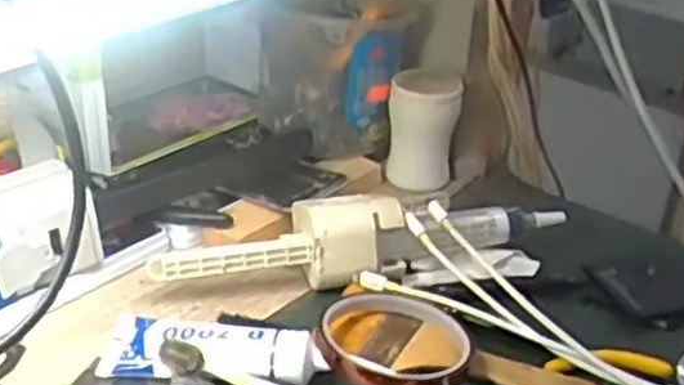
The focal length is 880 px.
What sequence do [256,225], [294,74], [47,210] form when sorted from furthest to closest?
1. [294,74]
2. [256,225]
3. [47,210]

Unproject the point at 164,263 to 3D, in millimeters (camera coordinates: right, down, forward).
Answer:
(-108, 43, 535)

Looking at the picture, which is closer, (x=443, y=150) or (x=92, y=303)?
(x=92, y=303)

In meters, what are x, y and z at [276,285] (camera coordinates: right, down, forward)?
(-0.044, 0.062, 0.588)

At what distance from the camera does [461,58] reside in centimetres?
69.6

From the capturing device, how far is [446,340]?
519 millimetres

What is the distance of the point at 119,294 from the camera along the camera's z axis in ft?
1.823

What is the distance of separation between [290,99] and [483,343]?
260 mm

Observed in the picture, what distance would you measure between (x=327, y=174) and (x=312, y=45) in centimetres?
9.8

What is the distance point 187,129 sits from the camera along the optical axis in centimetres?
73.3

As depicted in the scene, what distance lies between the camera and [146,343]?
0.490m

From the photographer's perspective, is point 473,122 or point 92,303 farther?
point 473,122

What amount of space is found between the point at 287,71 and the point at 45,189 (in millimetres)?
223

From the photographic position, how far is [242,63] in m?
0.839

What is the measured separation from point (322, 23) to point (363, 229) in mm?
176

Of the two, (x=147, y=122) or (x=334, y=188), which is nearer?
(x=334, y=188)

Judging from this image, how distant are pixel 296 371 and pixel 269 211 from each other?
0.544ft

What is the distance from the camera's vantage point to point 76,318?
0.526 meters

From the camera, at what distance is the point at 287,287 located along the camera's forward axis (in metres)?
0.581

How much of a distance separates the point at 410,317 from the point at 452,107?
210 mm

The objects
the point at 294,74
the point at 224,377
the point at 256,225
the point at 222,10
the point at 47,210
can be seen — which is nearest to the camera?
the point at 224,377

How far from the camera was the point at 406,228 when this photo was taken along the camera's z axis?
0.569 metres

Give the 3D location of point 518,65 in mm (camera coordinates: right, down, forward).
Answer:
(122, -88, 613)
